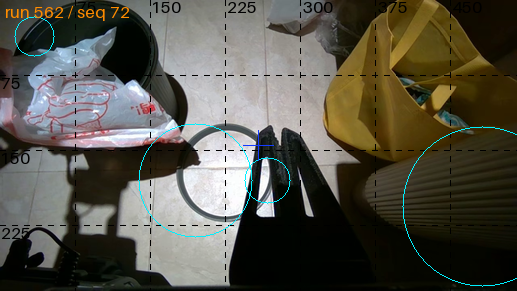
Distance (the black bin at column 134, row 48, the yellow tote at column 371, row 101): 542 millimeters
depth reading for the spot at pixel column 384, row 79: 458 millimeters
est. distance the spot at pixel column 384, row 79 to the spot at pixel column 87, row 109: 506 millimeters
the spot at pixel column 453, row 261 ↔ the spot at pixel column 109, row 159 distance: 922 millimeters
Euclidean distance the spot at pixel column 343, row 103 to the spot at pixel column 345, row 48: 219 millimeters
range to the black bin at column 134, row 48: 598 millimeters
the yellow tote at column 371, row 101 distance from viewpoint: 545 millimeters
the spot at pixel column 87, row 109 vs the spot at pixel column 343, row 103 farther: The spot at pixel column 343, row 103
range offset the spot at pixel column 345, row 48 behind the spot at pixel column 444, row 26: 331 millimeters
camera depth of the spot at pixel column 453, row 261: 647 millimeters
